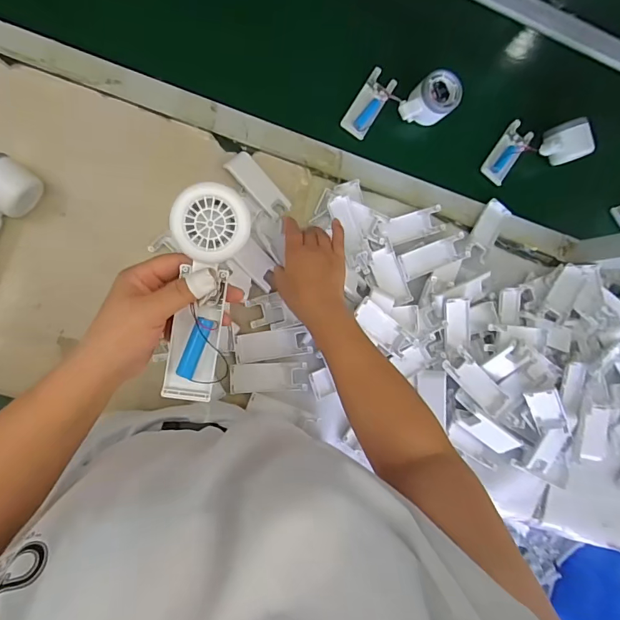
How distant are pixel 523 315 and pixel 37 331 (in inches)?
26.50

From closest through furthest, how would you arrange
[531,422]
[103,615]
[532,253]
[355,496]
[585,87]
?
[103,615], [355,496], [531,422], [532,253], [585,87]

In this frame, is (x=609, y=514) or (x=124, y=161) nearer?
(x=124, y=161)

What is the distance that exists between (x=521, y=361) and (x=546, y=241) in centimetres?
23.7

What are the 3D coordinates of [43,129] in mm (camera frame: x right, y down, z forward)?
(-336, -227, 497)

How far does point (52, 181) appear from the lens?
19.87 inches

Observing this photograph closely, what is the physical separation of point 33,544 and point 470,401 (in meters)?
0.54

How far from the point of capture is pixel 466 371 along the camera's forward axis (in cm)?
60.0

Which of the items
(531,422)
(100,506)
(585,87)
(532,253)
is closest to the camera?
(100,506)

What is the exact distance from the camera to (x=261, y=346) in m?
0.57

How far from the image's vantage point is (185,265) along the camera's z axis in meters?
0.32

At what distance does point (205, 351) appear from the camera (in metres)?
0.33

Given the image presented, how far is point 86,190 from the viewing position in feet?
1.70

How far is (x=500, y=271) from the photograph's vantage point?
65.7 centimetres

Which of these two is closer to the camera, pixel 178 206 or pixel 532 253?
pixel 178 206

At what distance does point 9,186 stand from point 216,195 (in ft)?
1.11

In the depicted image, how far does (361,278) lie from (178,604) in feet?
1.52

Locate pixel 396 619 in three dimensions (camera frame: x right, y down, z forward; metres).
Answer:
(0.042, 0.154, 0.215)

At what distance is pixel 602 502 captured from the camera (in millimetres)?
723

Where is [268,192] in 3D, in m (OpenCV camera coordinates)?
(-0.058, -0.160, 0.566)

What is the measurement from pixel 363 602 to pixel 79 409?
0.21 m

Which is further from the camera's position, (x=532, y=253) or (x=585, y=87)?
(x=585, y=87)

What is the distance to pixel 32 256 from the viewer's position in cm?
49.6
